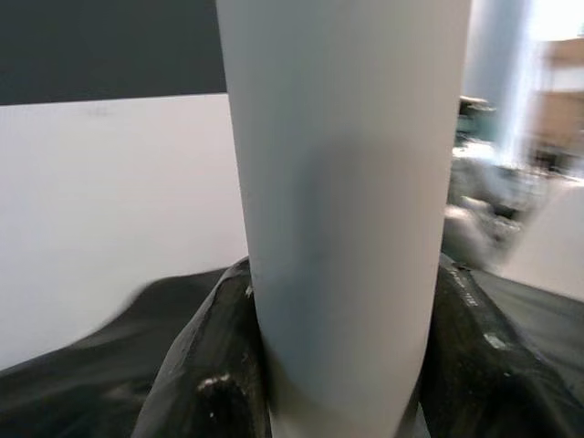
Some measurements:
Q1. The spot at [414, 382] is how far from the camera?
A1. 0.067 metres.

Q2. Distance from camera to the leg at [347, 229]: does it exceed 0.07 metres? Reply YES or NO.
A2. NO.

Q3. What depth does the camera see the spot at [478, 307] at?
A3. 0.063 metres.

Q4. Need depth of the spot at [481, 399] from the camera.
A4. 0.056 metres.

